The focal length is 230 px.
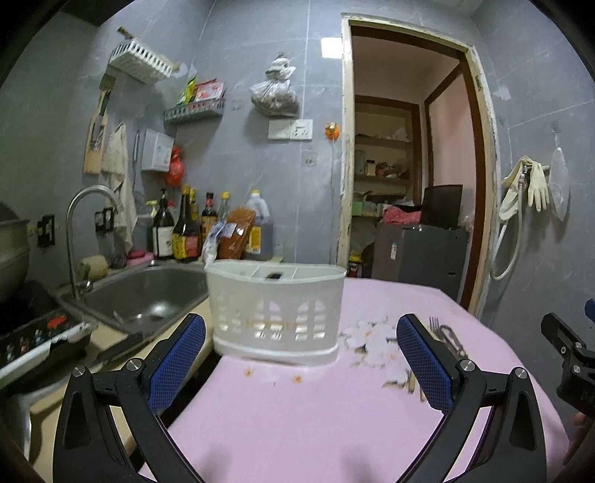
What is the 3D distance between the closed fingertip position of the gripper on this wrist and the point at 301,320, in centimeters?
15.2

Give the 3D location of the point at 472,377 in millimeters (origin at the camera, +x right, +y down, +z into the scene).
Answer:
(60, 44, 53)

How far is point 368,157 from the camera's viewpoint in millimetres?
2032

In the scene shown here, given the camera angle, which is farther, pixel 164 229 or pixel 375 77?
pixel 375 77

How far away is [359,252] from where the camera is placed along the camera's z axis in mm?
2147

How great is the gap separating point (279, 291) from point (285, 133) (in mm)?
742

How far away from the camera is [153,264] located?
68.8 centimetres

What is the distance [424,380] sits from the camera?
72 millimetres

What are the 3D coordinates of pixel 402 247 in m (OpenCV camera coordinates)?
(0.578, -0.018, 1.188)

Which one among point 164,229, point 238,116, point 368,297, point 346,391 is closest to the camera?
point 346,391

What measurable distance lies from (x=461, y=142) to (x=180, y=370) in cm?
178.5

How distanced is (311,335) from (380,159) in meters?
2.161

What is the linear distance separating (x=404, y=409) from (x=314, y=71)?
1086mm

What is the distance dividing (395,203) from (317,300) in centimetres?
197.1

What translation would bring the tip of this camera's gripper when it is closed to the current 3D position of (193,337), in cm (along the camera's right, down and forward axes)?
(-4.8, 0.5, -3.8)

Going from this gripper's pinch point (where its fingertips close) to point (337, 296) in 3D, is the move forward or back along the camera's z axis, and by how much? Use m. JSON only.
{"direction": "forward", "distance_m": 0.149}

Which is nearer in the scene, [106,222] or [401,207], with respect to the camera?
[106,222]

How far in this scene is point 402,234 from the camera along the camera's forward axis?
1185mm

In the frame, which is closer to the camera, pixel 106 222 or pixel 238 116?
pixel 106 222

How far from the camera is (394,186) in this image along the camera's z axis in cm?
201.5

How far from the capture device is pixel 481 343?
0.957ft

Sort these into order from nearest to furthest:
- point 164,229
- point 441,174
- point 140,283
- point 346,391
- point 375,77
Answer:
point 346,391, point 140,283, point 164,229, point 441,174, point 375,77

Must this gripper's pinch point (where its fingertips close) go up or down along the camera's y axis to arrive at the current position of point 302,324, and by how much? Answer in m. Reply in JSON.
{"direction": "down", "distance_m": 0.057}

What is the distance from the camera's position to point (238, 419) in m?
0.184

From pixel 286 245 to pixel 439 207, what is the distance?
1.171 meters

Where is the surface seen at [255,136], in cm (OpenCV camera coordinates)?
(-17.3, -45.9, 82.5)

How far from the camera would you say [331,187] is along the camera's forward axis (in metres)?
0.838
